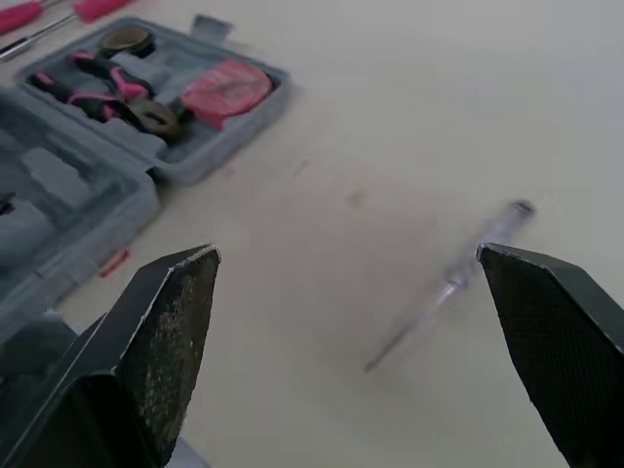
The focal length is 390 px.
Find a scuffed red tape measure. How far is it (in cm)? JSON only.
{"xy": [232, 87], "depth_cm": 28.0}
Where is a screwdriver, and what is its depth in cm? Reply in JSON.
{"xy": [20, 15], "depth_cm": 40.2}
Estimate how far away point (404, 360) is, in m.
0.16
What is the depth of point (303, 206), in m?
0.23
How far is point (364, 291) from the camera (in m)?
0.19
